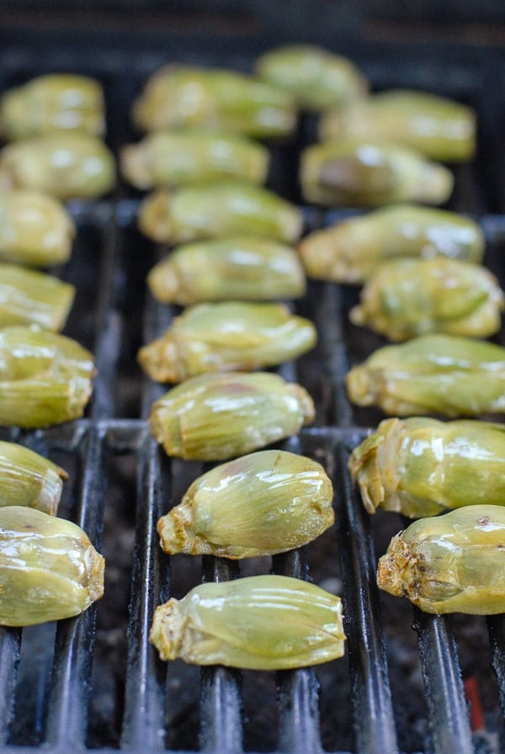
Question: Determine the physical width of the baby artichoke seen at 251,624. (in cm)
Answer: 2.6 cm

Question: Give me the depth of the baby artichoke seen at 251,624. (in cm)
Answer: 38.4 cm

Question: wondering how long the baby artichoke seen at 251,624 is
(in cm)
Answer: 5.4 cm

